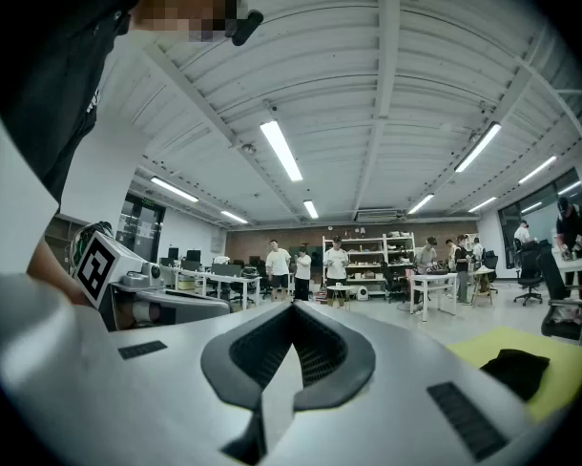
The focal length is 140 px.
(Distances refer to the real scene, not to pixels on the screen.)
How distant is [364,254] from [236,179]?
434.1 centimetres

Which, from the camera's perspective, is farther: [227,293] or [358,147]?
[227,293]

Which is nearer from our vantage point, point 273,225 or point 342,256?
point 342,256

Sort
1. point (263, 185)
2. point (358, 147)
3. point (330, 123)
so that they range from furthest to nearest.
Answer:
point (263, 185), point (358, 147), point (330, 123)

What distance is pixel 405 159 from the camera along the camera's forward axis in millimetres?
2086

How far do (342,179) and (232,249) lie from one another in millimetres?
4322

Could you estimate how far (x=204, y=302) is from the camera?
12.9 cm

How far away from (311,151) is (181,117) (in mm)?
2035

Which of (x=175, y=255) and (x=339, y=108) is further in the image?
(x=175, y=255)

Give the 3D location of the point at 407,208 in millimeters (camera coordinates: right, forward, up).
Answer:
(3848, 3941, 793)

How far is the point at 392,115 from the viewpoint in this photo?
1.331 m

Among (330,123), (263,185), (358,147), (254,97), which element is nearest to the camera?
(254,97)

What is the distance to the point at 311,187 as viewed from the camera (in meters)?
3.354

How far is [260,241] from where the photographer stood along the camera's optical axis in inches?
198.70

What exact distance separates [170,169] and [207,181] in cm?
88.1

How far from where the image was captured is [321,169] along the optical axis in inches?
104.56

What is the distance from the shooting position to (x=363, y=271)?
425.9 centimetres

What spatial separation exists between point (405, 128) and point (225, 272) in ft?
13.086

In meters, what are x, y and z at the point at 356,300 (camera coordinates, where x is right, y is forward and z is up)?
(1.860, 3.714, -1.935)

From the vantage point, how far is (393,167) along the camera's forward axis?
235.4 cm

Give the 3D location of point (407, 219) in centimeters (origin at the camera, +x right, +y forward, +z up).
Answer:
(397.5, 409.7, 46.1)

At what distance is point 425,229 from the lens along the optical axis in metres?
3.931

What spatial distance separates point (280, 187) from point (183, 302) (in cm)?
349.1
